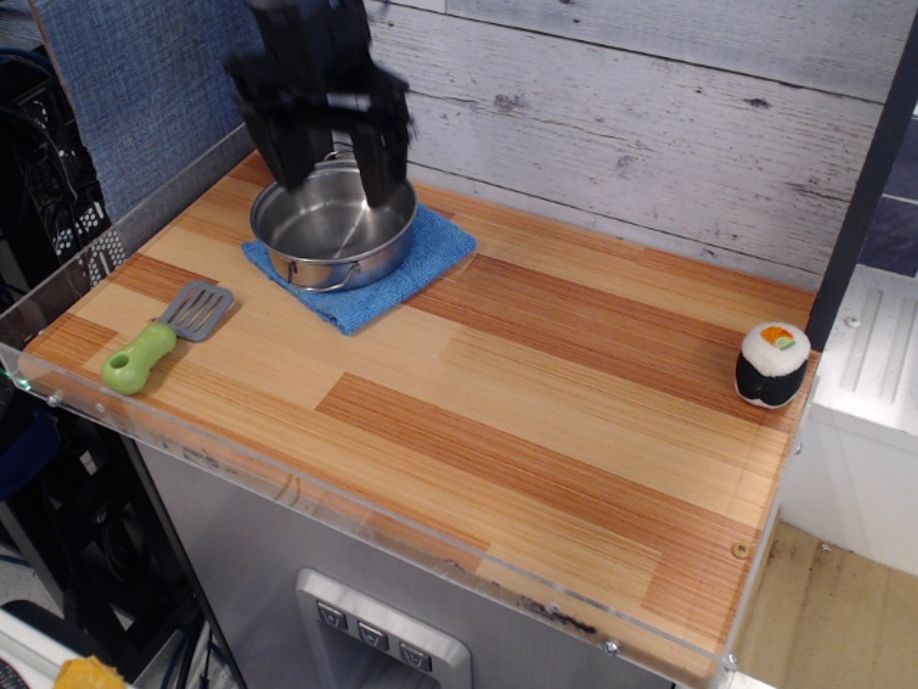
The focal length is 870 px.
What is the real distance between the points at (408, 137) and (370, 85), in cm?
2.8
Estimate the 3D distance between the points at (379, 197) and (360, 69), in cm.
6.0
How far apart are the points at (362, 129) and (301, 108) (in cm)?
4.4
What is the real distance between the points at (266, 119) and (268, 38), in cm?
5.0
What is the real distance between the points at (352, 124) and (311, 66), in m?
0.034
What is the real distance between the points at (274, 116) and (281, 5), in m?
0.078
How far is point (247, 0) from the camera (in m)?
0.368
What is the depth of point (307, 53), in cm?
38.5
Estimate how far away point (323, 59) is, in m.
0.392
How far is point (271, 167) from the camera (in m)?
0.452
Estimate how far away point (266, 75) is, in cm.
41.4
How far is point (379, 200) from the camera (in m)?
0.429
